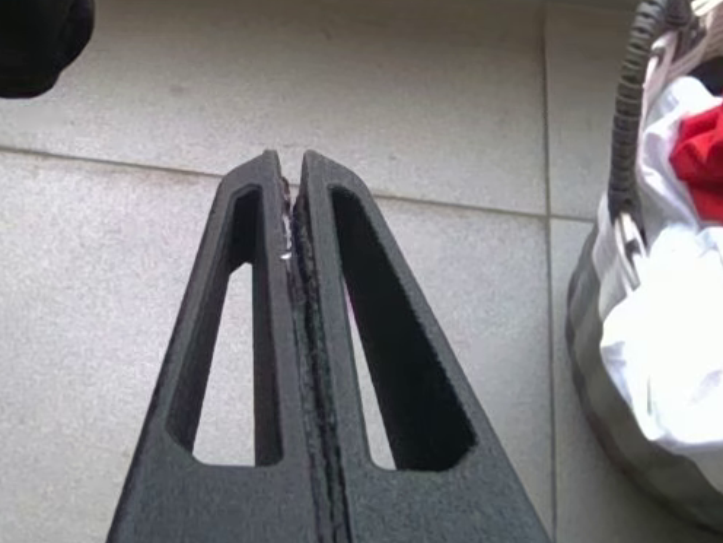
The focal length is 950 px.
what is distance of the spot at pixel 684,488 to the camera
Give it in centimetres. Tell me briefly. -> Measured from the camera, the spot at pixel 684,488 is 63.9 centimetres away.
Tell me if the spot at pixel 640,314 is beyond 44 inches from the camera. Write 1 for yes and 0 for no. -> 0
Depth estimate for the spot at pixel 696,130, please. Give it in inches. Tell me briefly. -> Looking through the camera, the spot at pixel 696,130 is about 20.3 inches away.
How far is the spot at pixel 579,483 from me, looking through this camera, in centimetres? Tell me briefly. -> The spot at pixel 579,483 sits 79.9 centimetres from the camera.
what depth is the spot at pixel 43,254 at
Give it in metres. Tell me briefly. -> The spot at pixel 43,254 lies at roughly 0.789 metres from the camera.
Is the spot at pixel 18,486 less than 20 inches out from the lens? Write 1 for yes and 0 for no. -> 0
